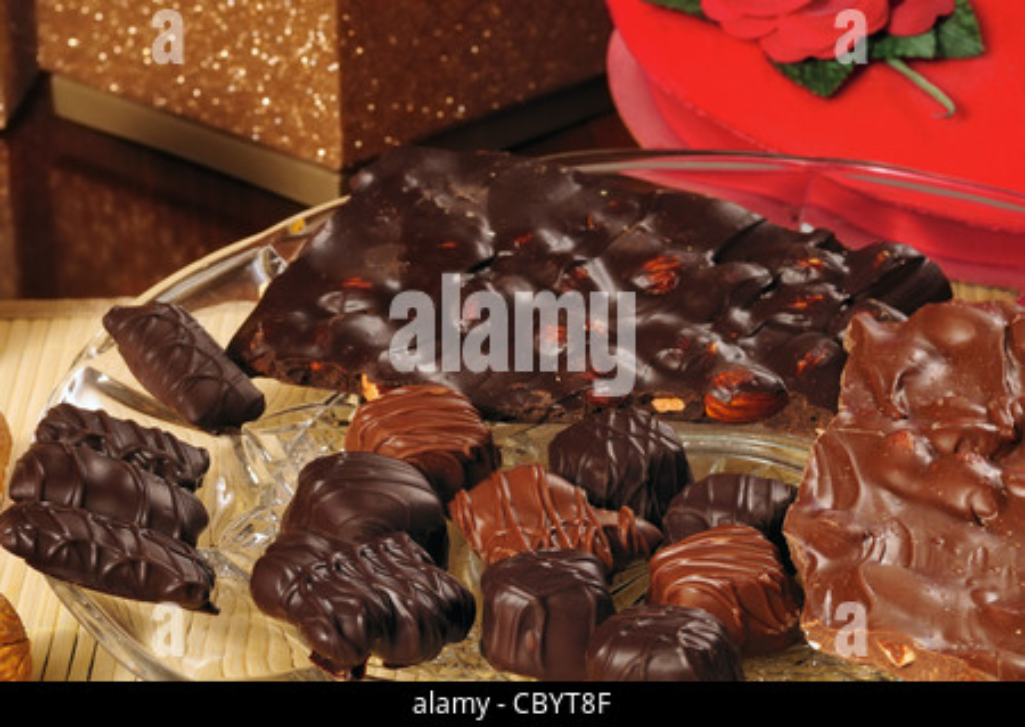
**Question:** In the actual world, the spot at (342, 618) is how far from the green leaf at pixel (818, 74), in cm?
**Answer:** It comes to 23.8 cm.

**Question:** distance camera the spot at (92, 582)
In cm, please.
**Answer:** Maybe 49.3 cm.

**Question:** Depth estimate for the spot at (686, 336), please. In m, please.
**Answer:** Its depth is about 0.557 m.

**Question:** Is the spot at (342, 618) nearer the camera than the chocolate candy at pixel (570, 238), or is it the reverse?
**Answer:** The spot at (342, 618) sits closer.

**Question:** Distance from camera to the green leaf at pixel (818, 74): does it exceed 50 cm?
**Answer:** yes

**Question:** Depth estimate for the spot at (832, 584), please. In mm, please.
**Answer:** Roughly 496 mm from the viewpoint.

